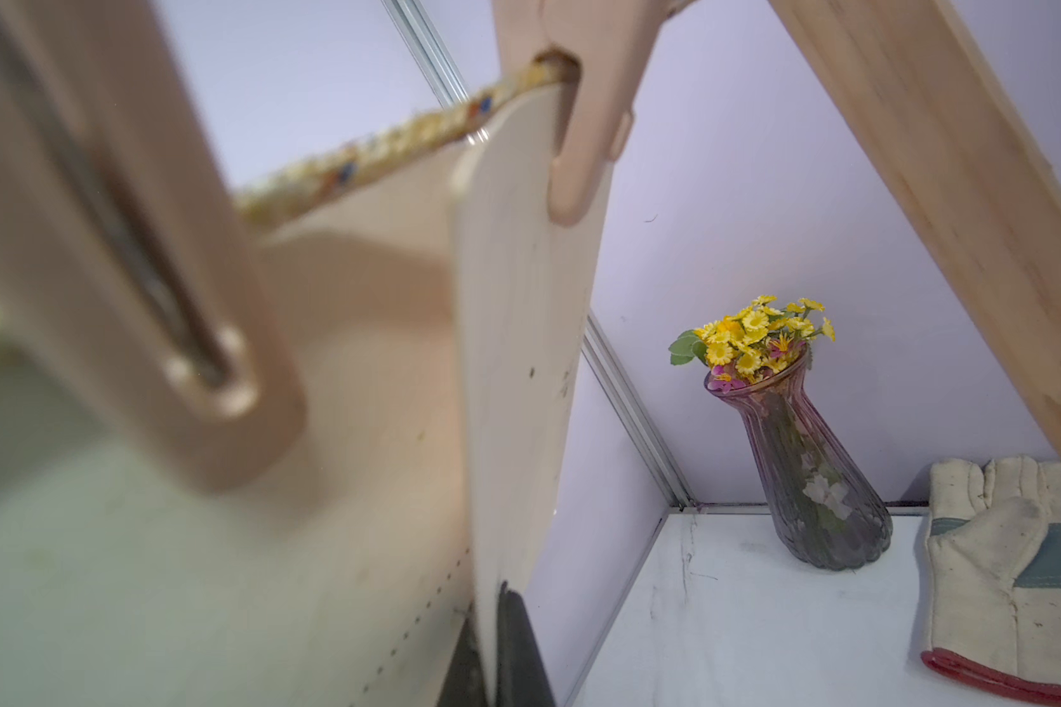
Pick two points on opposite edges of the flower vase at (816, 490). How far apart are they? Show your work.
True size ≈ 20.9 cm
Endpoints: (763, 380), (853, 567)
Apparent size = √((853 − 763)² + (567 − 380)²) = 208 px
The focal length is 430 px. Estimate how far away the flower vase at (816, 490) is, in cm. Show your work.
Depth = focal length × true size / apparent size = 430 × 20.9 / 208 = 43.2 cm
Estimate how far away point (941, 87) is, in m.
0.117
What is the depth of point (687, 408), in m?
0.620
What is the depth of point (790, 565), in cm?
47.3
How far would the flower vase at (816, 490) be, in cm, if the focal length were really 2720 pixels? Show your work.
Depth = focal length × true size / apparent size = 2720 × 20.9 / 208 = 273.3 cm
